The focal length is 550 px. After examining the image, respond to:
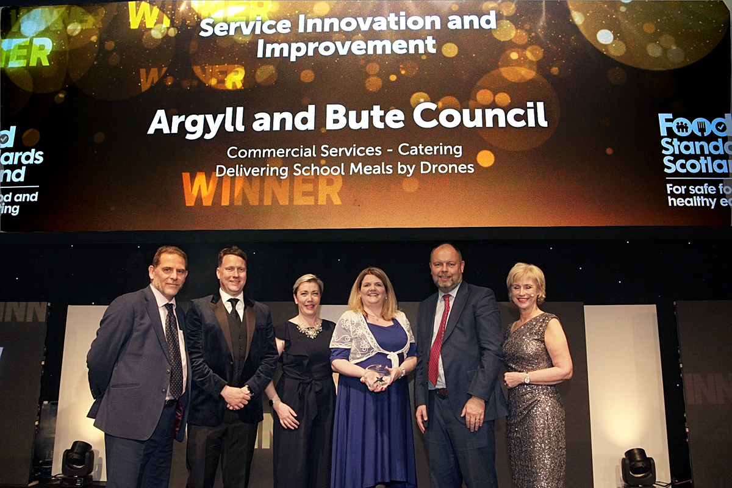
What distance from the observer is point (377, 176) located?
13.5ft

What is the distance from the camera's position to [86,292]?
495 centimetres

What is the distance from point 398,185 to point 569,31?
186cm

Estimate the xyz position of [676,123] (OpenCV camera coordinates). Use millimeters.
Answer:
(2346, -911, 4188)

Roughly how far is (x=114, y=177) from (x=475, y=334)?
2.95m

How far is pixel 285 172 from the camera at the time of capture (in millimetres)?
4145

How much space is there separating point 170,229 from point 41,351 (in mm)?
1850

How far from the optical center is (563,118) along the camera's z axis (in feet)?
13.7

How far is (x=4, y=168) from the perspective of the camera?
4.38 meters

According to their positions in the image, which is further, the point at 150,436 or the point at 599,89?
the point at 599,89

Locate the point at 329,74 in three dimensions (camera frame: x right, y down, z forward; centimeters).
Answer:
(-28, -133, 433)

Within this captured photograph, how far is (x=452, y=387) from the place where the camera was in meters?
3.21

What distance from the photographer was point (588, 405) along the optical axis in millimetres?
4508

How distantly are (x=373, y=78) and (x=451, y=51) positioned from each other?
650 millimetres

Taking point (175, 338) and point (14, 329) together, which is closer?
point (175, 338)

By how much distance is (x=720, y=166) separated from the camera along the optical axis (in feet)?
13.6

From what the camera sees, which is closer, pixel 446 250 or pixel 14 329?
pixel 446 250

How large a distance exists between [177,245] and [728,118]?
4.45 m

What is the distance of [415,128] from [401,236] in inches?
32.6

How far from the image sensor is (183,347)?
11.0ft

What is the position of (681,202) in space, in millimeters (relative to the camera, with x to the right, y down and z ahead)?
(2319, -302, 4066)
